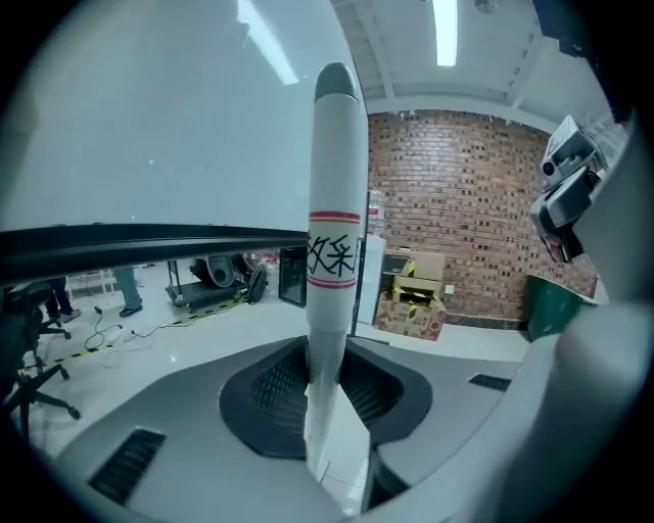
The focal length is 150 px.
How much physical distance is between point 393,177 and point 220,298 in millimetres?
2319

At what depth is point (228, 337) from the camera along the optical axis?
40.35 inches

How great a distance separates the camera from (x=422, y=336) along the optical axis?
3.642ft

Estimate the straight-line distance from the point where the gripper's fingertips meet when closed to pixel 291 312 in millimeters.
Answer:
1592

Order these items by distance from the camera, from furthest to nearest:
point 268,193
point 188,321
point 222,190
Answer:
1. point 188,321
2. point 268,193
3. point 222,190

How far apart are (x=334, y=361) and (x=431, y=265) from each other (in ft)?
4.524

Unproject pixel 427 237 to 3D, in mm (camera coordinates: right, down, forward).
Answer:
(1084, -180, 1383)

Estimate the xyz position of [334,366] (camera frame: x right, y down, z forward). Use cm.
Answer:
(0.8, 7.0, 8.4)

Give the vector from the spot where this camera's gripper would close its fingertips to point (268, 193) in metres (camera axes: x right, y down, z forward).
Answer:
(-0.060, -0.114, 0.033)

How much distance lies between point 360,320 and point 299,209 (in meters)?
1.447

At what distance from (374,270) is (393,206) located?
2.432 feet

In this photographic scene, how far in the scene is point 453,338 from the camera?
104.8 cm

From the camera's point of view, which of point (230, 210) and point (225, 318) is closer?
point (230, 210)

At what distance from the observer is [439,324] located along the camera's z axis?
1.040 meters

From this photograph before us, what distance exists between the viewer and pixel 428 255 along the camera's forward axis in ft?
3.701

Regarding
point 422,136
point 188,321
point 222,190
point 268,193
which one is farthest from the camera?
point 422,136

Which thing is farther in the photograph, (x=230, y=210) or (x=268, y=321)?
(x=268, y=321)

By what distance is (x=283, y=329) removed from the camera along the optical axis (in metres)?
1.242

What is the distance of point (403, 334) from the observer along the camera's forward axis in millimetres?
1188

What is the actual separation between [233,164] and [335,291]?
0.129 metres

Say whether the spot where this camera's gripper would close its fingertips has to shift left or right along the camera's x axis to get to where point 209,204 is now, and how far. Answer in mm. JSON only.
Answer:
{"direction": "left", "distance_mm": 92}

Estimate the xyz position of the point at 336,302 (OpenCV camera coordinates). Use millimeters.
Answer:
(8, 24, 74)

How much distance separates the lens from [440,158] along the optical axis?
1.211 meters

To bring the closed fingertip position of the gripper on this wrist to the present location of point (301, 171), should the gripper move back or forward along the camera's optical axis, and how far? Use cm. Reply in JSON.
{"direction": "forward", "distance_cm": 7.4}

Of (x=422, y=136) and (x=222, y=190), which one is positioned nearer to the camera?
(x=222, y=190)

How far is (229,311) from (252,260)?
77.0 centimetres

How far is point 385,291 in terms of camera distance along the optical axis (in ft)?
4.556
